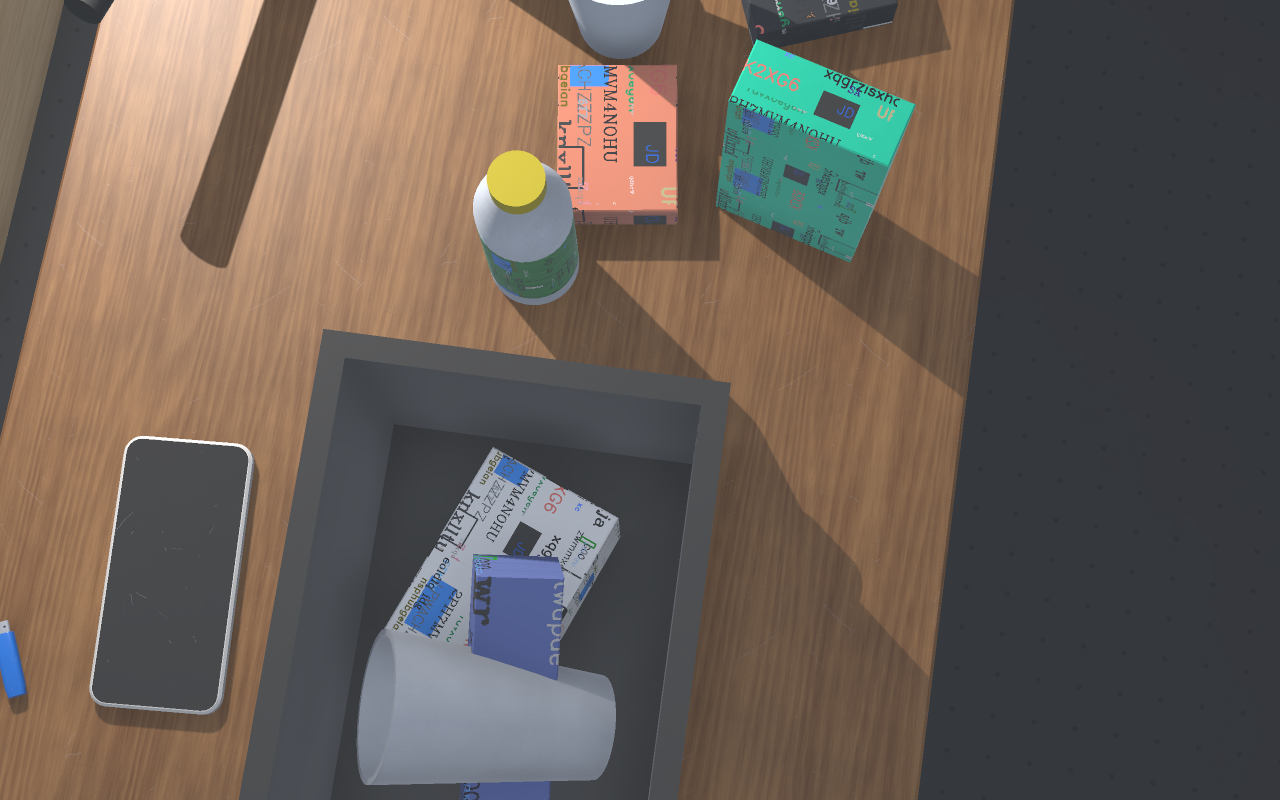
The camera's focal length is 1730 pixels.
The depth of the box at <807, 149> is 0.887 metres.
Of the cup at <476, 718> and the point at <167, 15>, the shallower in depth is the cup at <476, 718>.
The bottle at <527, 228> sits 0.905 metres from the camera.
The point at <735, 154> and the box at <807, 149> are 0.062 metres apart.
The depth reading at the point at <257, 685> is 0.977 metres.
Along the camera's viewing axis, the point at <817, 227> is 0.992 metres out.
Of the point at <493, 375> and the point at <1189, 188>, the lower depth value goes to the point at <493, 375>.
